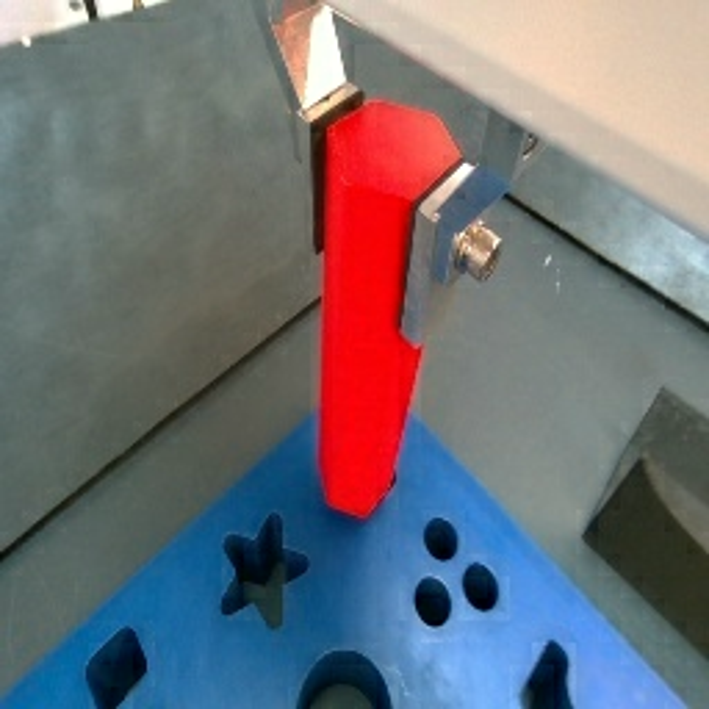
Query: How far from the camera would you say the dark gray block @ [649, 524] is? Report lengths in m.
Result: 0.25 meters
